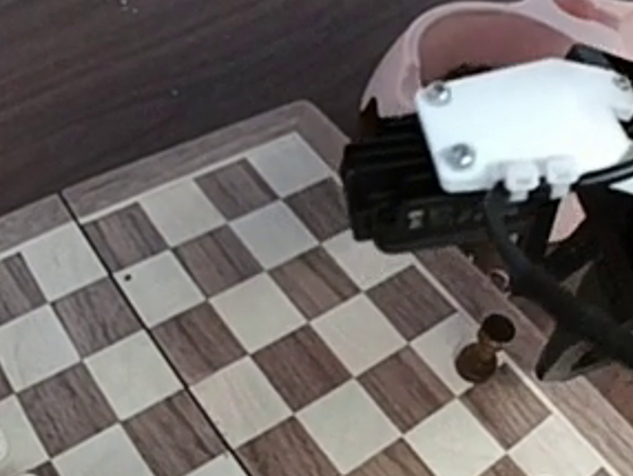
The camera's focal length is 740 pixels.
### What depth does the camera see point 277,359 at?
29.3 cm

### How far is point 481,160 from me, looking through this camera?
18.7 cm

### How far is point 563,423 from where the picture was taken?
29.2 cm

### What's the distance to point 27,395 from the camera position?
26.5 cm

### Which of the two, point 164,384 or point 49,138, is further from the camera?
point 49,138

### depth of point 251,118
37.8 cm

